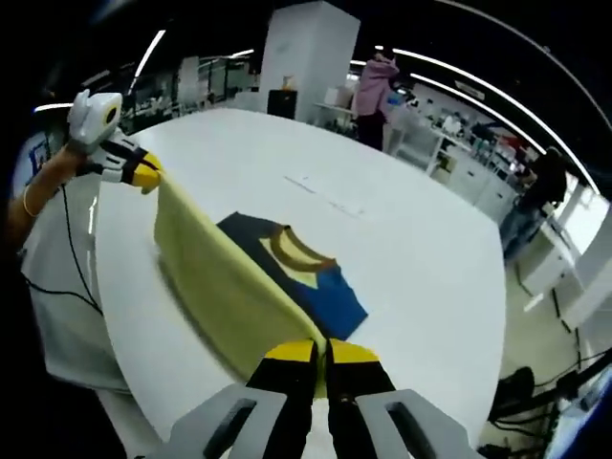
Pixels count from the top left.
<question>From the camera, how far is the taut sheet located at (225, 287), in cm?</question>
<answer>16.3 cm.</answer>
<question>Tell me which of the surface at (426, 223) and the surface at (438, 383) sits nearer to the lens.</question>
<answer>The surface at (438, 383).</answer>
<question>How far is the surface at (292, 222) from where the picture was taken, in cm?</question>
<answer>43.3 cm.</answer>
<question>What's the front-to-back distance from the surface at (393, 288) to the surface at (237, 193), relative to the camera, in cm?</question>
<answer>12.7 cm.</answer>
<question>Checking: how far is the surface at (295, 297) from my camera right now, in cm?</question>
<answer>30.1 cm.</answer>
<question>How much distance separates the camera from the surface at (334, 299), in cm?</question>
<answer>30.9 cm.</answer>
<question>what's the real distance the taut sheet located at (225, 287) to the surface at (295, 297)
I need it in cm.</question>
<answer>15.2 cm.</answer>
